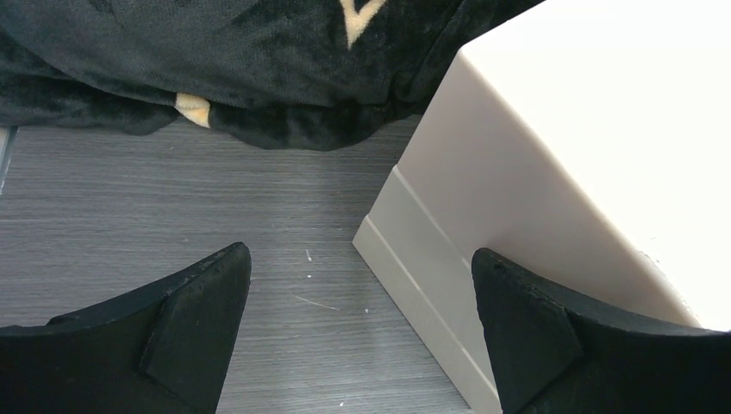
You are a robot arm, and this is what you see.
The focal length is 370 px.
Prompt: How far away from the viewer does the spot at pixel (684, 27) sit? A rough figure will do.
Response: The spot at pixel (684, 27) sits about 13 centimeters away.

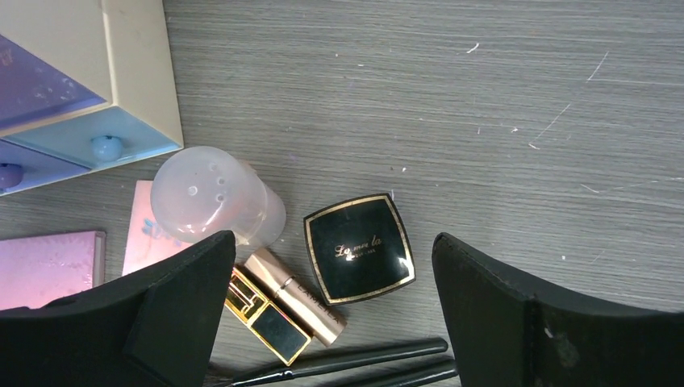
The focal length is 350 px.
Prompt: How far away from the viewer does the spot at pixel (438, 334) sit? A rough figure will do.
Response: The spot at pixel (438, 334) sits about 24 centimeters away.

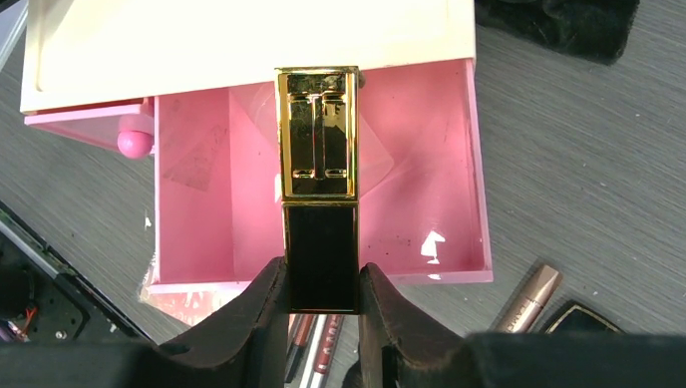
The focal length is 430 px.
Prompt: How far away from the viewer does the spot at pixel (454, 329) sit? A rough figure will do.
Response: The spot at pixel (454, 329) sits about 38 centimeters away.

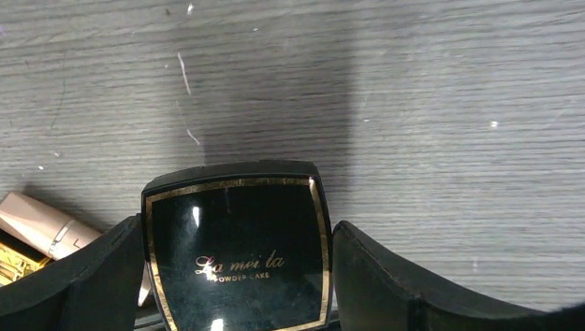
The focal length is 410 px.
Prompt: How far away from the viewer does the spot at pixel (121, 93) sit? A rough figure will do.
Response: The spot at pixel (121, 93) sits about 17 centimeters away.

